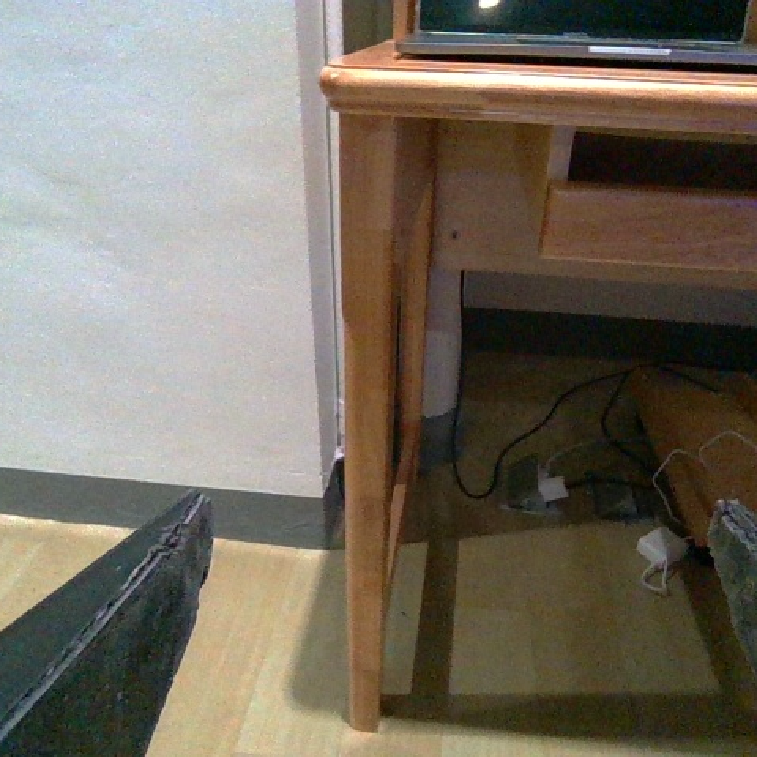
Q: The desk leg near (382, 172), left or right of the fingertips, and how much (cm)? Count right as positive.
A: -2.2
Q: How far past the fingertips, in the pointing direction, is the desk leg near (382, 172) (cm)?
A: 34.3
